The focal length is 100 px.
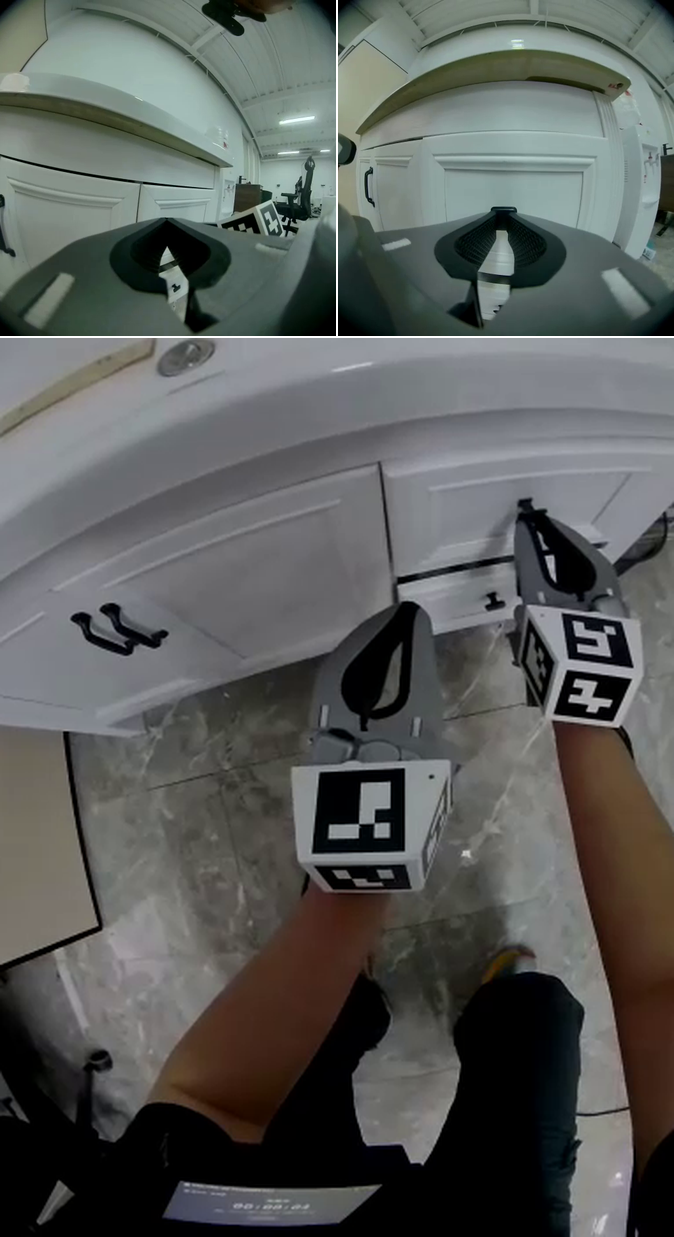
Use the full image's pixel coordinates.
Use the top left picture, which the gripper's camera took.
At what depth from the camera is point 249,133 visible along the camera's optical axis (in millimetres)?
2851

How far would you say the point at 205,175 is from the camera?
0.33 meters

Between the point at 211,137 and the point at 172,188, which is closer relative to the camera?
the point at 172,188

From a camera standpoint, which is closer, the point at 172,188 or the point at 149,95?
the point at 172,188

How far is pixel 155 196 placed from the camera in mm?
205

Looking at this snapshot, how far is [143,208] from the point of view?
0.19 m

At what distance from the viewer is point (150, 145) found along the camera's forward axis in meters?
0.21

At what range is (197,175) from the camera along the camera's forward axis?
304mm

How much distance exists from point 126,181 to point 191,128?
0.598 ft

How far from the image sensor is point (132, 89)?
0.61 meters

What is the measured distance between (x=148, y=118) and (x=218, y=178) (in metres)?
0.35

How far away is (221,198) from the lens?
0.75 m

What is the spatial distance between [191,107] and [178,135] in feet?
3.40

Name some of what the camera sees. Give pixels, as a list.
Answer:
- office chair [304,197]

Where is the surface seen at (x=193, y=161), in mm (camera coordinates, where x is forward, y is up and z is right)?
(293, 21, 76)

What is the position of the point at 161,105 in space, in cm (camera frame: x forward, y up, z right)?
(76.0, 52.8, -5.6)

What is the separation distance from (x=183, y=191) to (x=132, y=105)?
221mm
